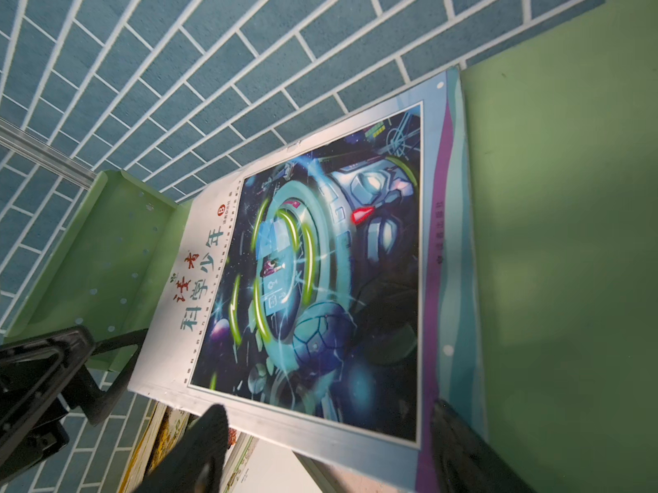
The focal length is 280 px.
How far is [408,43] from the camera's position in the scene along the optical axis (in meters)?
0.327

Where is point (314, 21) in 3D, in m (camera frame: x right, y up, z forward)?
(-0.016, 0.235, 0.322)

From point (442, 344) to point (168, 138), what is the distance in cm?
58.0

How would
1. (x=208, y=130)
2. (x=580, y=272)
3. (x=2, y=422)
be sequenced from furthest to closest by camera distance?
(x=208, y=130) → (x=2, y=422) → (x=580, y=272)

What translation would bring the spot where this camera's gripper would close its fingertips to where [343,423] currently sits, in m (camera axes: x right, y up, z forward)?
(0.009, -0.015, 0.022)

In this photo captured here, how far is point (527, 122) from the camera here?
0.135 meters

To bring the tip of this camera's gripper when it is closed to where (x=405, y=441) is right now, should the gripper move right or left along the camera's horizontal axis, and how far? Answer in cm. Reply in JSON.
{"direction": "right", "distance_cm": 3.1}

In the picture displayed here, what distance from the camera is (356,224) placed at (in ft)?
0.511

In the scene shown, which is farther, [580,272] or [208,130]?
[208,130]

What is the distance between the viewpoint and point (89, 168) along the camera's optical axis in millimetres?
641

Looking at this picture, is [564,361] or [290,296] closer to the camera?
[564,361]

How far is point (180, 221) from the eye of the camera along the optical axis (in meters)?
0.338

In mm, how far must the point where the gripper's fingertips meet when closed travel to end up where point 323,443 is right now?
32

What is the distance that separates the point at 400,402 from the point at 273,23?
0.382 meters

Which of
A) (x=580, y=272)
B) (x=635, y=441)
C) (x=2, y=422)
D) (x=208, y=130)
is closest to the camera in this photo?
(x=635, y=441)

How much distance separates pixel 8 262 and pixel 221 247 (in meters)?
0.634

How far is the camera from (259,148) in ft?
1.657

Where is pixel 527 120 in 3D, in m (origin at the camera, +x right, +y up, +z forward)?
(0.093, 0.055, 0.136)

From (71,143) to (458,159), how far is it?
756 millimetres

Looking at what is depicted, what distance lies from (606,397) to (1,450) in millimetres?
233

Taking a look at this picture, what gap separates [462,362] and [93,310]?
351 millimetres

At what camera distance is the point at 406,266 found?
129 millimetres

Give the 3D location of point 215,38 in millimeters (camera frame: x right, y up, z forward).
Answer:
(-142, 241, 354)

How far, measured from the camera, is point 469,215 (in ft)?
0.406

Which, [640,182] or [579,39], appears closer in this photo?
[640,182]

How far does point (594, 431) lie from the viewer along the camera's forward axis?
8.1 cm

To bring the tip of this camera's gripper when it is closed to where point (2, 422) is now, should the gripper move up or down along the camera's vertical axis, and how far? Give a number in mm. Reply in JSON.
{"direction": "down", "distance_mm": 21}
